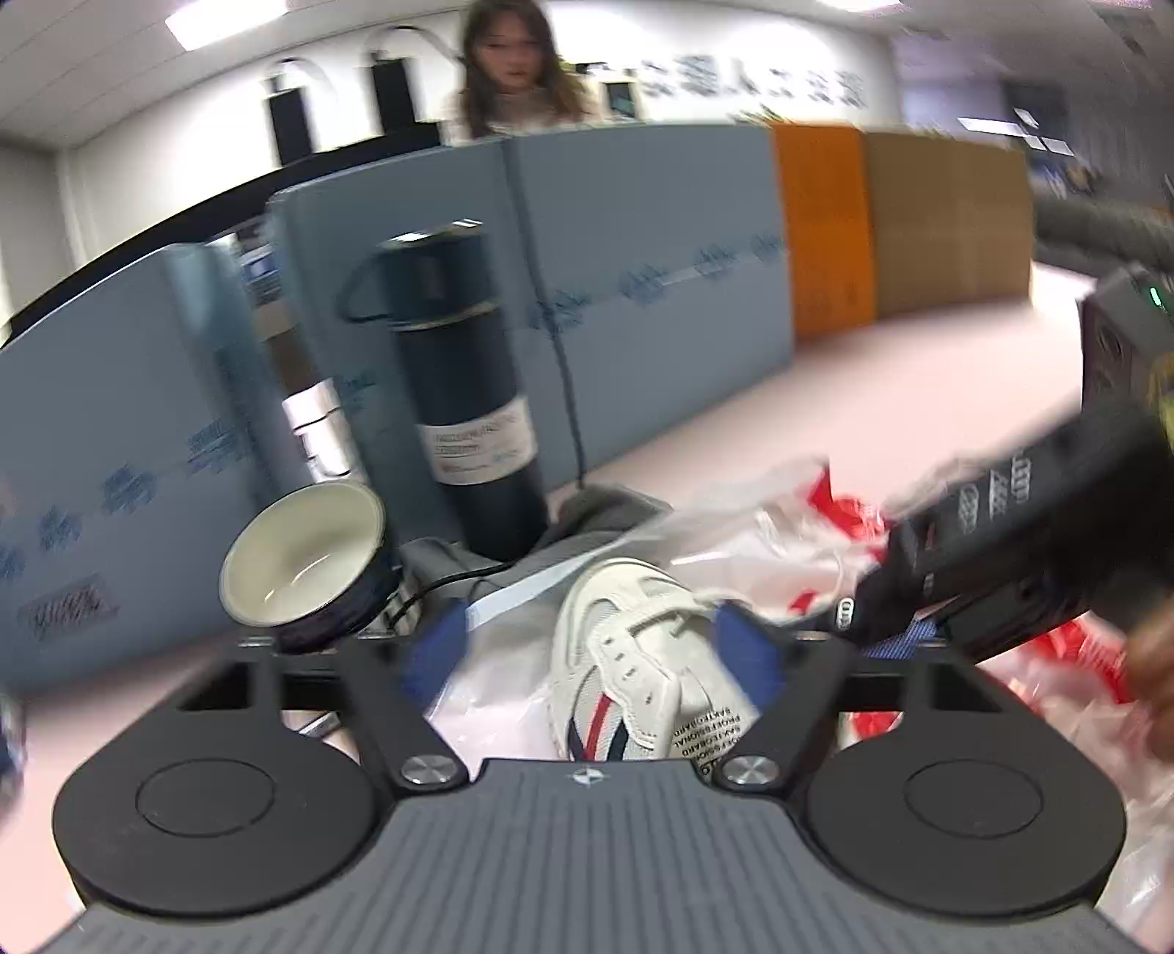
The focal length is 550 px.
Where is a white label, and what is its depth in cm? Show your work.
Location: (486, 448)
Edges: (431, 461), (532, 430)
Size in pixels = √((532 - 431)² + (461 - 430)²) = 106 px
Physical size ≈ 6.4 cm
Depth = focal length · physical size / size in pixels = 550 · 6.4 / 106 = 33.2 cm
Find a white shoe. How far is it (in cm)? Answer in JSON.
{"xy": [642, 684], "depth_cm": 19.7}
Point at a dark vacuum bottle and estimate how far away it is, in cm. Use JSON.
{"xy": [438, 286], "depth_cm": 26.5}
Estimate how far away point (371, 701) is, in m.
0.075
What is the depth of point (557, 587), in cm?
29.3
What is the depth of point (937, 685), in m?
0.076
